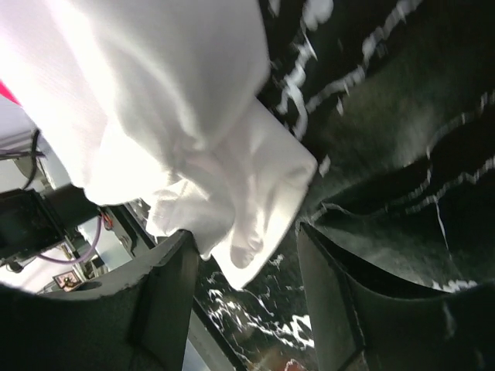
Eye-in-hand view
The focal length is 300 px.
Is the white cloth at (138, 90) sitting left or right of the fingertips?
left

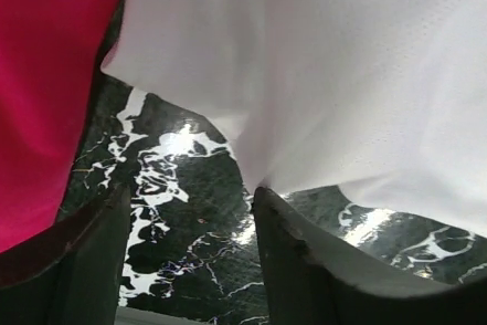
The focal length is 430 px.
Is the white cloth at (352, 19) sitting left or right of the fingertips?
right

